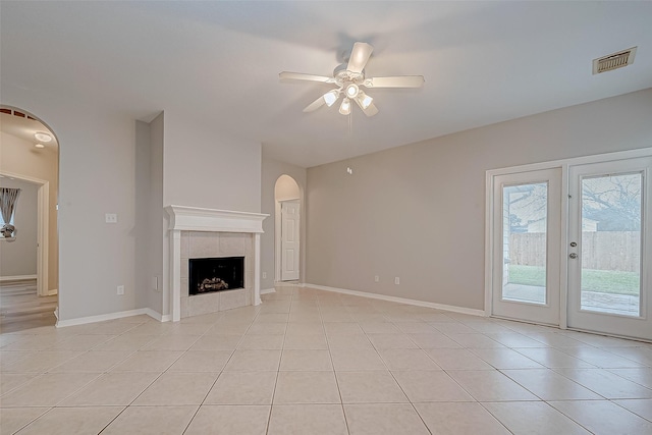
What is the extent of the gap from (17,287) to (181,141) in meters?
5.39

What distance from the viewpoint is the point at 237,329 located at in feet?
11.1

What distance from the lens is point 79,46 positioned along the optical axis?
8.14ft

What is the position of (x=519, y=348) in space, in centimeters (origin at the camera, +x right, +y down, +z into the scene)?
(188, 128, 289)

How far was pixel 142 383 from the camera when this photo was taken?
212 centimetres

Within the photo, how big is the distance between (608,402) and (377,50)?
303 centimetres

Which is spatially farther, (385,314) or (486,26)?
(385,314)

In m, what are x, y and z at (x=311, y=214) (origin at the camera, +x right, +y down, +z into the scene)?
(-0.32, -0.07, 6.50)

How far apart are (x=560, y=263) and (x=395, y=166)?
8.78ft

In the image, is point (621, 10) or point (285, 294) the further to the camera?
point (285, 294)

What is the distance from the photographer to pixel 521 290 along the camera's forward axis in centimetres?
390

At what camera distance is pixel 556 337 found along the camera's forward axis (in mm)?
3232

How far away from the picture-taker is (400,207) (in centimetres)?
506

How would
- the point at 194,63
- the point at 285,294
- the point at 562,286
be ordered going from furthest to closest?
1. the point at 285,294
2. the point at 562,286
3. the point at 194,63

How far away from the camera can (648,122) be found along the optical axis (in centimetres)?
313

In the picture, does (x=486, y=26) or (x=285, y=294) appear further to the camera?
(x=285, y=294)

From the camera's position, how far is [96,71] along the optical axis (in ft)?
9.46

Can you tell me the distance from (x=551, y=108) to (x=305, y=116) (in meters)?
3.04

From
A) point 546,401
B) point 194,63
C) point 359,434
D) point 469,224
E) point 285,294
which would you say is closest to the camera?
point 359,434

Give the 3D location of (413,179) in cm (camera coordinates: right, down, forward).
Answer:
(145, -63, 493)

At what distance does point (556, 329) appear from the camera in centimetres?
353

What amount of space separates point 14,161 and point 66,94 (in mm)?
2867

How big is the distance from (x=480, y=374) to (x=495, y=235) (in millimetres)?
2301
